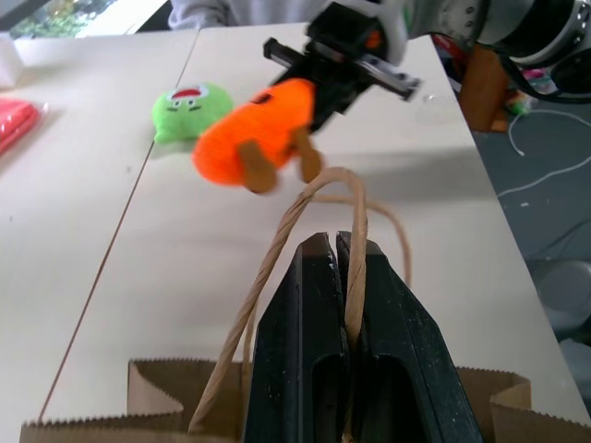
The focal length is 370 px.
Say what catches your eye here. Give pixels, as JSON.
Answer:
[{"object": "cord handle", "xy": [314, 198]}]

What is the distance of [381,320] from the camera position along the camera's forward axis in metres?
0.063

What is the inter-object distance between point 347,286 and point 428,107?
0.460m

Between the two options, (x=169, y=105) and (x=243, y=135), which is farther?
(x=169, y=105)

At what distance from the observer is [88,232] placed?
366mm

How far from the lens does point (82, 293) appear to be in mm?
324

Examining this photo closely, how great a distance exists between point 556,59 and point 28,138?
1.913 ft

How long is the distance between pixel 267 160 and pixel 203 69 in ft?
1.348

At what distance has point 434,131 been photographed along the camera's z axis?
436 mm

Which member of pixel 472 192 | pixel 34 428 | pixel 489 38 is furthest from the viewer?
pixel 472 192

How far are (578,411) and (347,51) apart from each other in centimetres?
28.8

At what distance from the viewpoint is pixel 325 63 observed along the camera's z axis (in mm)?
244

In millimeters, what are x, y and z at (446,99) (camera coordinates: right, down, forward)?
(201, -164, 477)

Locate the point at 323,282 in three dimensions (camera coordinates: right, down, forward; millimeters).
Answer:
(6, 11, 69)

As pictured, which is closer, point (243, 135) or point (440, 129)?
point (243, 135)

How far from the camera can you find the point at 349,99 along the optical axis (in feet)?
0.824

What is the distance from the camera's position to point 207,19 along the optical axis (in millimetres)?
750

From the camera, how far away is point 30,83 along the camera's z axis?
55.7 cm
